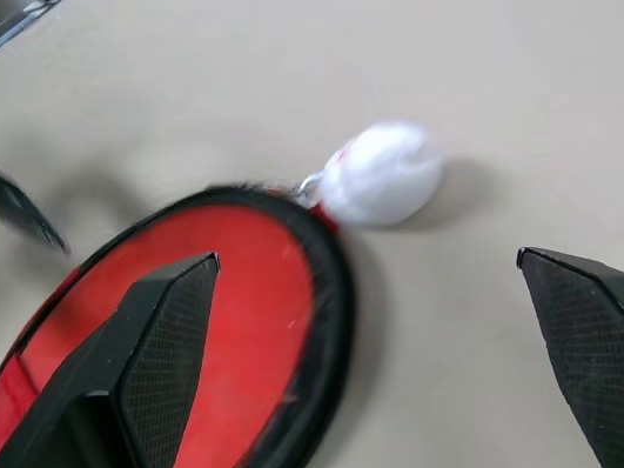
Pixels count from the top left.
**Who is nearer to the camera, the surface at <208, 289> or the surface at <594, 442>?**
surface at <594, 442>

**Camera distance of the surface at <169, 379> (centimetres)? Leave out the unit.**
7.5

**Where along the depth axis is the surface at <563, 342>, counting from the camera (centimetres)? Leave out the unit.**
8.6

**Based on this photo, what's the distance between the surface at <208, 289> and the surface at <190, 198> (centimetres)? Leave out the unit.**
16.6

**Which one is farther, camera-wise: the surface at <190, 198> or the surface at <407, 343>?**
surface at <190, 198>

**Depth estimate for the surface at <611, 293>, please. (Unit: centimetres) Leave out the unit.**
7.3

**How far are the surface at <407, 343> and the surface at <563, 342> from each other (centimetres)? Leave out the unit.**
9.7

